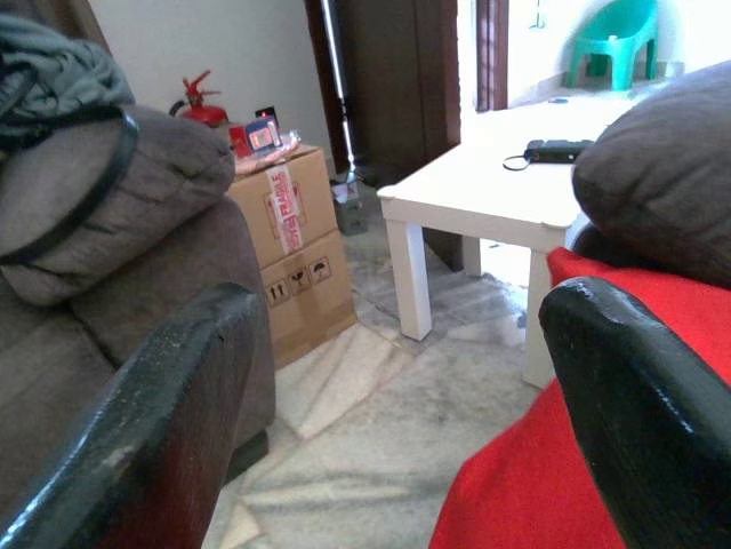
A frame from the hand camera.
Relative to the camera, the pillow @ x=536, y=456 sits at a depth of 34 centimetres.
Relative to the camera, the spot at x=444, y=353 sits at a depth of 97 centimetres.
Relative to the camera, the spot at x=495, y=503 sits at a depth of 36 centimetres.
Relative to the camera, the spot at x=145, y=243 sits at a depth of 51 centimetres.
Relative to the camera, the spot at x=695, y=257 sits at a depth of 30 centimetres.
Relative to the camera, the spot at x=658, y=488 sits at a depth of 6 centimetres.
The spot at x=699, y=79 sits 37 centimetres from the camera.
